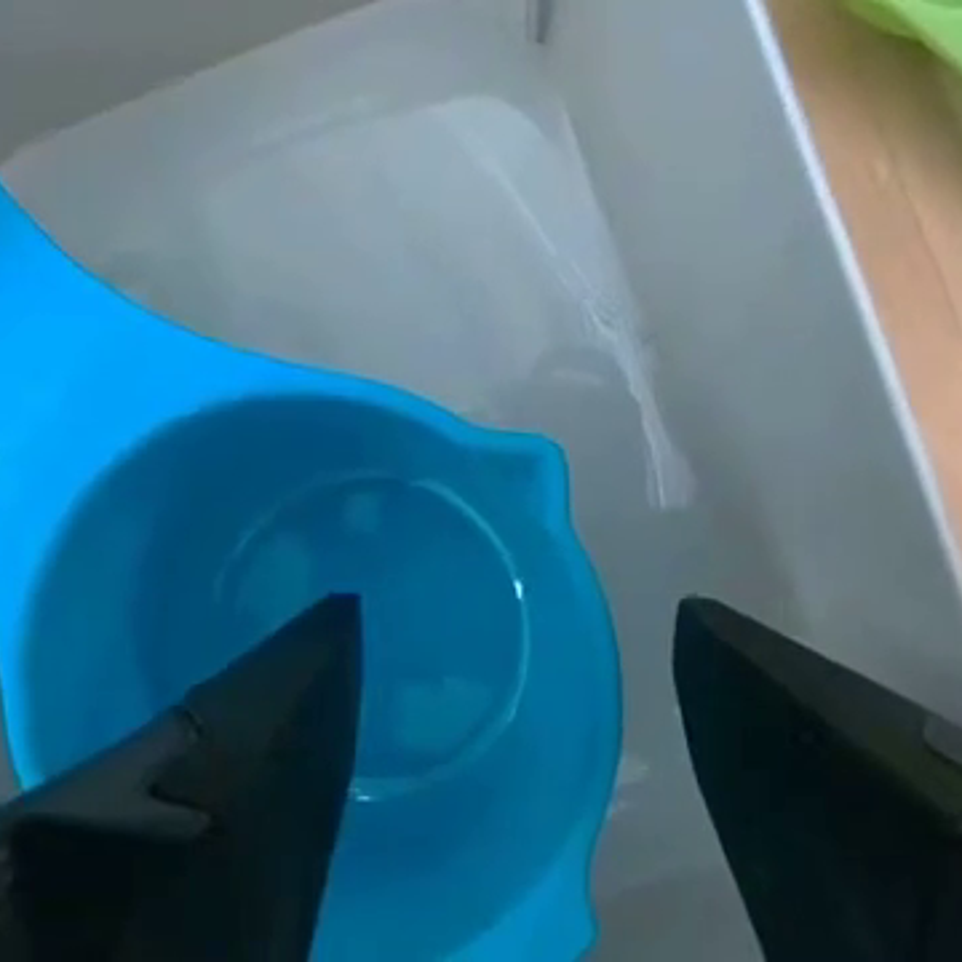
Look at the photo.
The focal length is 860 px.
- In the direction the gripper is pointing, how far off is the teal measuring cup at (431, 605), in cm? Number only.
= 4.6
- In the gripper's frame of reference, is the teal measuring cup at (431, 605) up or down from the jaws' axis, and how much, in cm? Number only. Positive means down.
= 2.2
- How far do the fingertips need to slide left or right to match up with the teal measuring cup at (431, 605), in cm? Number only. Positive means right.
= -1.4
